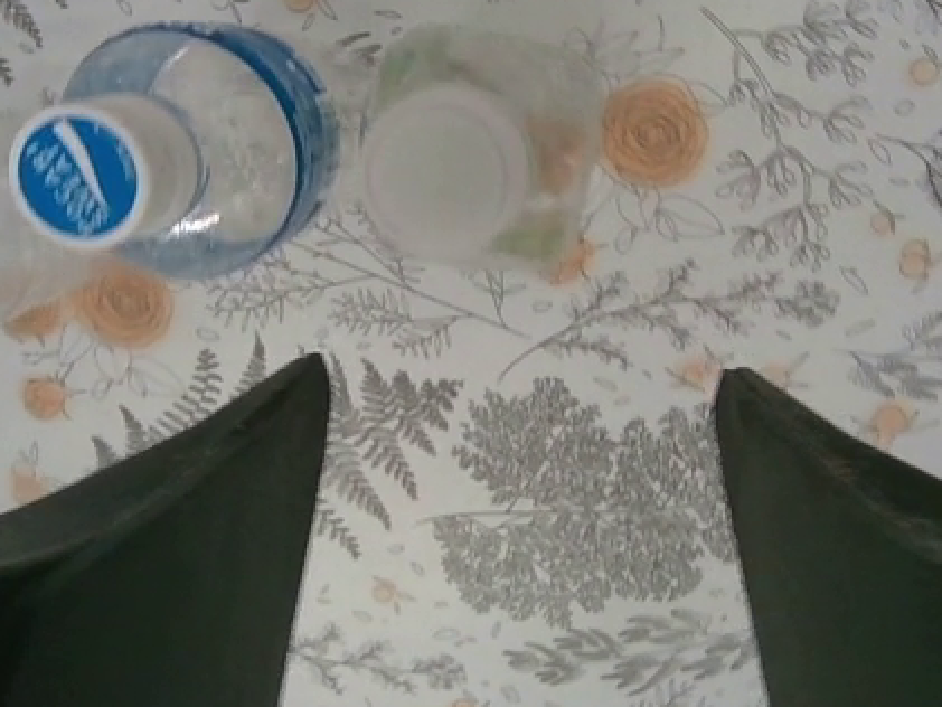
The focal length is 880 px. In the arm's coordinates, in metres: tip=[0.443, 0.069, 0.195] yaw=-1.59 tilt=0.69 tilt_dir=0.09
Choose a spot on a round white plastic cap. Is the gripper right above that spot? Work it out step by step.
Round white plastic cap: pixel (446, 171)
Where the gripper would land: (572, 228)
Offset right in the picture ~ -0.018 m
Offset up in the picture ~ 0.033 m
Picture right, in the arm's axes = (cos(yaw), sin(yaw)) = (cos(-1.59), sin(-1.59)) = (-0.019, -1.000)
Picture up, in the arm's axes = (-sin(yaw), cos(yaw)) = (1.000, -0.019)
Move = offset right * picture right + offset up * picture up = -0.018 * (-0.019, -1.000) + 0.033 * (1.000, -0.019) = (0.033, 0.017) m
New position = tip + move = (0.443, 0.069) + (0.033, 0.017) = (0.476, 0.086) m
Length of the move = sqrt(0.033**2 + 0.017**2) = 0.037 m
Lined up (within 0.02 m)? 0.037 >= 0.02, so no
